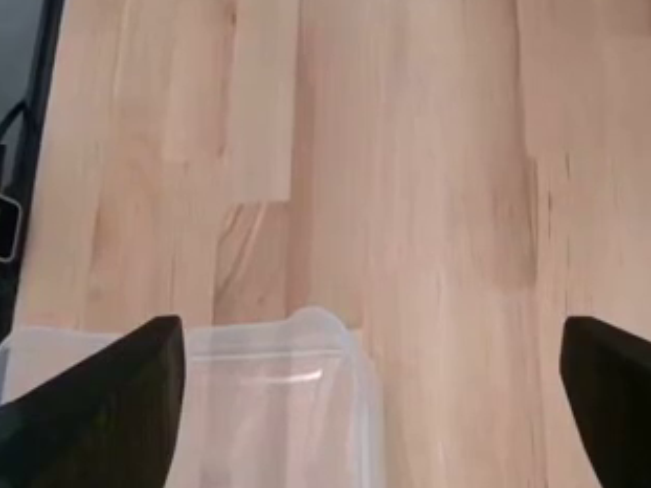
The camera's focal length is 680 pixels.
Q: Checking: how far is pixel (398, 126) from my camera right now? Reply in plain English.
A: Pixel (398, 126) sits about 401 mm away.
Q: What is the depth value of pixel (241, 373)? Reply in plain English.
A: Around 389 mm.
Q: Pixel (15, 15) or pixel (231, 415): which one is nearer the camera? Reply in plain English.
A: It looks like pixel (231, 415) is nearer.
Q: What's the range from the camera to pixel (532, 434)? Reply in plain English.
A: Looks like 334 mm.
